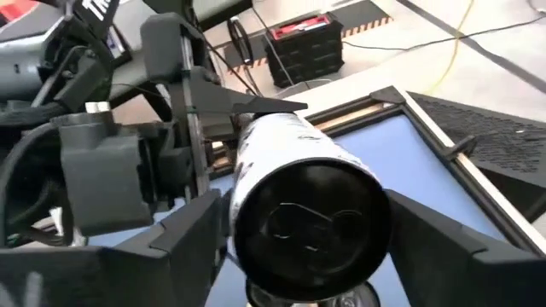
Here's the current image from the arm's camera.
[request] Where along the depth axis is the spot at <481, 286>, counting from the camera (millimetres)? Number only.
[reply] 61
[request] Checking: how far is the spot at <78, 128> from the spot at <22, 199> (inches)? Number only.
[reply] 2.6
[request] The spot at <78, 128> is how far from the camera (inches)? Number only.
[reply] 5.4
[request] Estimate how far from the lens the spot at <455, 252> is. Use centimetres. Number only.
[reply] 6.8
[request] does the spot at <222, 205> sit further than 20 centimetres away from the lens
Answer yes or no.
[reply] no
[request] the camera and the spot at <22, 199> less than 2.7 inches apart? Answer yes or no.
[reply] no
